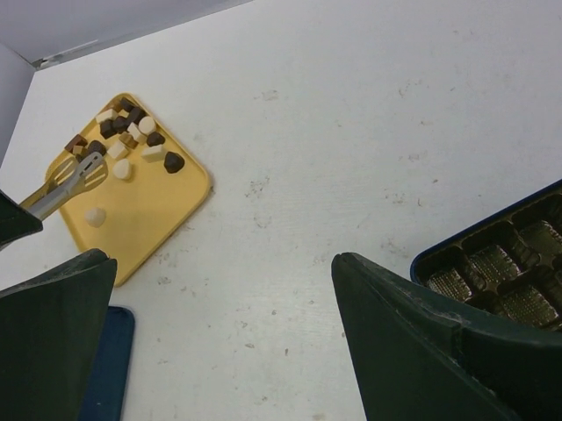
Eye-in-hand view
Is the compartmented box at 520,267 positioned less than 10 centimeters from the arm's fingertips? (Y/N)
N.
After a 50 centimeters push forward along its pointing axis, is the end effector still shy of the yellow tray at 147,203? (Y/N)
N.
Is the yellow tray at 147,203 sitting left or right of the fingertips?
Left.
